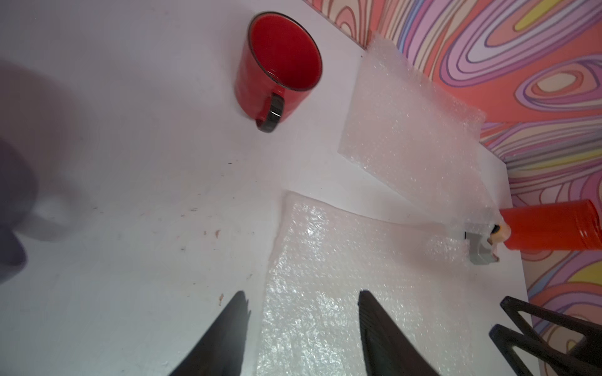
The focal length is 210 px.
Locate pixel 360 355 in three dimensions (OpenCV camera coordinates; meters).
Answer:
(0.079, 0.214, 0.281)

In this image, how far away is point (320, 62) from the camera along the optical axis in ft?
0.799

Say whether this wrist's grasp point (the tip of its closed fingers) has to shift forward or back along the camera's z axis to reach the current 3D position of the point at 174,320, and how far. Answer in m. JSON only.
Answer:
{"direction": "forward", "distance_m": 0.102}

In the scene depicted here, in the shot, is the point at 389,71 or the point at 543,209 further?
the point at 543,209

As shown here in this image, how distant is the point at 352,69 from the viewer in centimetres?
40.3

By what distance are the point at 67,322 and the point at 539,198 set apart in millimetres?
1010

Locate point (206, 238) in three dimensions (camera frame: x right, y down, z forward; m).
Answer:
(-0.101, 0.054, 0.224)

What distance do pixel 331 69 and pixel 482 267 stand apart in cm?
52.1

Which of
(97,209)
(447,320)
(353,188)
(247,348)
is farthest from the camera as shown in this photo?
(447,320)

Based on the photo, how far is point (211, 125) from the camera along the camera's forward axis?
25.3 cm

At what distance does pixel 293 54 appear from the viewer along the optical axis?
268mm

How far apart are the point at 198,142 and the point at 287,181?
0.116m

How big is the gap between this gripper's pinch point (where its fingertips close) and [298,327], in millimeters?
189

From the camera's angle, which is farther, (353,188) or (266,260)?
(353,188)

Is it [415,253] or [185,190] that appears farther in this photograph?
[415,253]

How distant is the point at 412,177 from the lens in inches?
16.41

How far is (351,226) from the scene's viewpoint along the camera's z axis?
0.321 m

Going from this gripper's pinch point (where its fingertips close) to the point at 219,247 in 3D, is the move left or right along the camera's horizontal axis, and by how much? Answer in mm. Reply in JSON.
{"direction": "left", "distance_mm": 89}

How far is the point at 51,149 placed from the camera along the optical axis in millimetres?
182

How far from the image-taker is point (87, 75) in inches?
8.11

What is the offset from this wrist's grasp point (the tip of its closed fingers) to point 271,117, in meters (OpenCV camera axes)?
(-0.031, -0.116, 0.120)

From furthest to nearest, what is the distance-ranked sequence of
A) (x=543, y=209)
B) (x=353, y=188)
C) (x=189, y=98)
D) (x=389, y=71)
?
(x=543, y=209) > (x=389, y=71) > (x=353, y=188) > (x=189, y=98)

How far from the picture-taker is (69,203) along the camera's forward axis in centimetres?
18.0

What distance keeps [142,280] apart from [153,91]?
0.183 metres

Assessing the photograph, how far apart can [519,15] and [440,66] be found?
0.132m

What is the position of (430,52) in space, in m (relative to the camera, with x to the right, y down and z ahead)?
(0.286, -0.274, 0.464)
